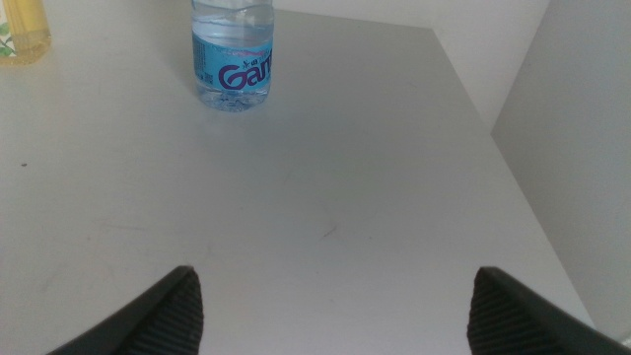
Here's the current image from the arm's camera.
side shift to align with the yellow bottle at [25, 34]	27 centimeters to the left.
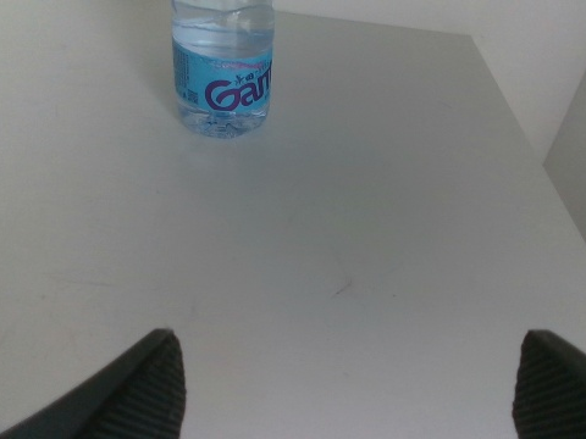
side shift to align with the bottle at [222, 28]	7 centimeters to the left.
